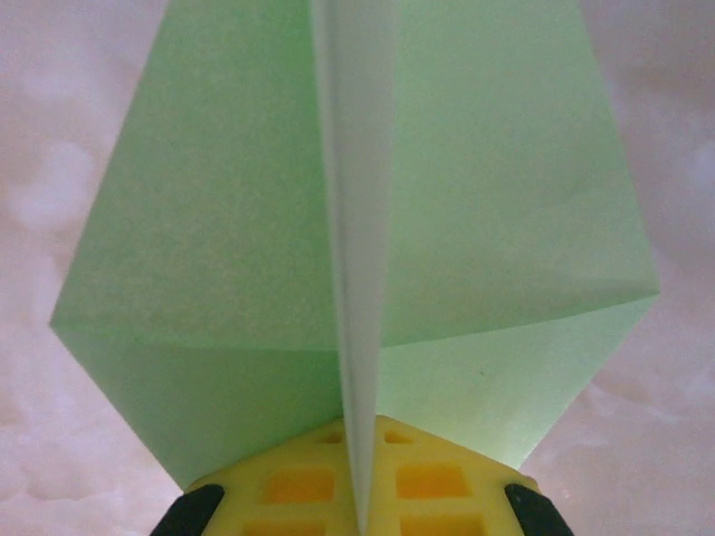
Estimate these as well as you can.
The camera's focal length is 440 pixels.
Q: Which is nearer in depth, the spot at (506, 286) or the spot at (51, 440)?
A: The spot at (506, 286).
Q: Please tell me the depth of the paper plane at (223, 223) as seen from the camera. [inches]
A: 2.7 inches.
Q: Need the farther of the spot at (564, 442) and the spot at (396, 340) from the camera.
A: The spot at (564, 442).
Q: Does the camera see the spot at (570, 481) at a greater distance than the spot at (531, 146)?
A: Yep.
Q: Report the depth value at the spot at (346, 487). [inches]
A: 2.5 inches.
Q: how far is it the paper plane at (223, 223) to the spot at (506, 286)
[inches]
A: 1.8 inches.
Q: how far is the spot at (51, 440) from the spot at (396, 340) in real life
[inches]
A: 4.7 inches.
